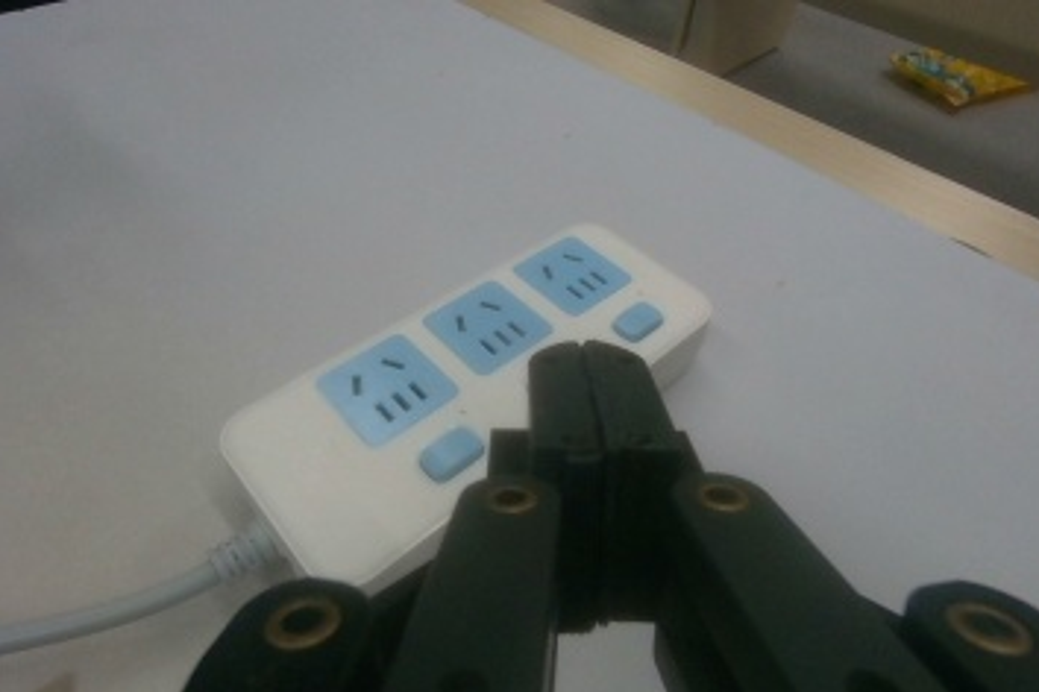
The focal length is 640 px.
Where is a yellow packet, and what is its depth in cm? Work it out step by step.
Position in the image: (964, 80)
Edge pixels: (894, 60), (997, 96)
Apparent span = √((997 - 894)² + (96 - 60)²) = 109 px
True span ≈ 31.8 cm
Distance from the camera = focal length × true span / apparent span = 640 × 31.8 / 109 = 186.7 cm
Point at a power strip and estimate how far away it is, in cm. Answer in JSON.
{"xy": [353, 450], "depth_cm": 18.7}
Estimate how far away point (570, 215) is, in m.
0.316
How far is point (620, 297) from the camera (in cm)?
23.7
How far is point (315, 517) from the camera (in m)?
0.173
